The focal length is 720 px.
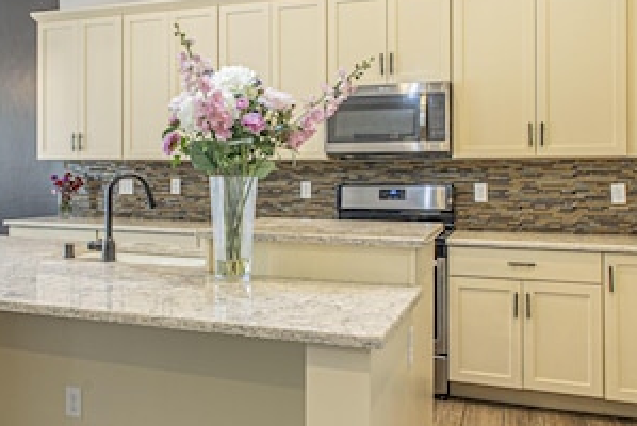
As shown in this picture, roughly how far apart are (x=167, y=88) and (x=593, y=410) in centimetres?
319

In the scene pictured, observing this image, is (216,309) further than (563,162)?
No

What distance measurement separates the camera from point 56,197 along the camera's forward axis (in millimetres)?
5289

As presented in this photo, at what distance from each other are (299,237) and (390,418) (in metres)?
0.67

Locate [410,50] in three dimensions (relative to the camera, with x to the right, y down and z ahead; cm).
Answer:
(51, -94, 432)

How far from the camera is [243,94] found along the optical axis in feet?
6.69

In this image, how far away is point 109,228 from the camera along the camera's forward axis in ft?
8.00

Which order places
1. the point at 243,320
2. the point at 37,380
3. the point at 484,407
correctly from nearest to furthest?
the point at 243,320 → the point at 37,380 → the point at 484,407

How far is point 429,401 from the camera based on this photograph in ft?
8.24

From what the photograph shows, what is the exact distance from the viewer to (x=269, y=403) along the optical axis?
2.17 m

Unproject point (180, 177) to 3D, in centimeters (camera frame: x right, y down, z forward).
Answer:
(-102, -25, 515)

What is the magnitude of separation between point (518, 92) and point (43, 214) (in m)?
3.48

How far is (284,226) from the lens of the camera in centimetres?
262

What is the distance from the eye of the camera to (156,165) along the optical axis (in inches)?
203

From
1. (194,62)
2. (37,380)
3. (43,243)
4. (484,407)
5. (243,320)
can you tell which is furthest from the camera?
(484,407)

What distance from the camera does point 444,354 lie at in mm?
4038

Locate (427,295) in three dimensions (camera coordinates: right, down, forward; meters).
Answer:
(0.34, 0.27, 2.43)

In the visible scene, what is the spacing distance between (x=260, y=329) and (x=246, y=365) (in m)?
0.68

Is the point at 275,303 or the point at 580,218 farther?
the point at 580,218

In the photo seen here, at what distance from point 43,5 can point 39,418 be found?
12.7 ft

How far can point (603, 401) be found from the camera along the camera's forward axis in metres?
3.85

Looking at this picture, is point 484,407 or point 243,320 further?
point 484,407

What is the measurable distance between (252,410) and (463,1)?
290cm
